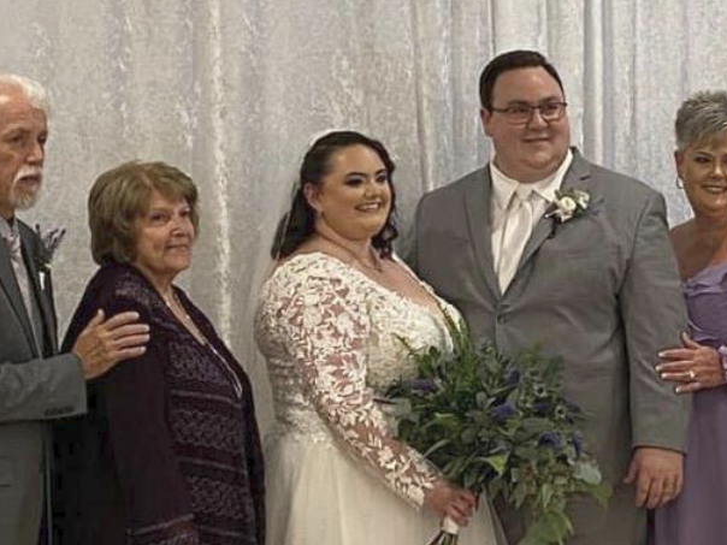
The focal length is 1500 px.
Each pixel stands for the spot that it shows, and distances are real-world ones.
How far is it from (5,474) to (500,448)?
3.15 ft

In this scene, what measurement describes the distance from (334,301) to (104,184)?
0.52m

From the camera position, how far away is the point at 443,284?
346 centimetres

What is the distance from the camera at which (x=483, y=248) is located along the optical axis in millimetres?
3404

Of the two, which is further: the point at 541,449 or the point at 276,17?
the point at 276,17

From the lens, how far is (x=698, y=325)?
135 inches

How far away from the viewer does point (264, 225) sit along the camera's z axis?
3722mm

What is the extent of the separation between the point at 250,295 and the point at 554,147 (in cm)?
77

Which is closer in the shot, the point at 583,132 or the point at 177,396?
the point at 177,396

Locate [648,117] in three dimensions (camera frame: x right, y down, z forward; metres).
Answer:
(0.79, -0.43, 4.12)

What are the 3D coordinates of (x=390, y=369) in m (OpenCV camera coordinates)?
(0.06, 0.21, 3.21)

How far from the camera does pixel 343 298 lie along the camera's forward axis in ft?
10.3

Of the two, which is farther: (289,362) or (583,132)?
(583,132)

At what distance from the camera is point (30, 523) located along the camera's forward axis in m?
2.92

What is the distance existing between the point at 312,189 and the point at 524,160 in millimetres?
488

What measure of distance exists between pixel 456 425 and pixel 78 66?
128cm

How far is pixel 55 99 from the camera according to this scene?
11.7 ft

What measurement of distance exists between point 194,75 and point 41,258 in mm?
753

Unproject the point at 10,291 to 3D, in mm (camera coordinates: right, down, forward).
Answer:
(-677, 37, 2932)

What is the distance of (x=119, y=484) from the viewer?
2.89m

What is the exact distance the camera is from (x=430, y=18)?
3.88 metres
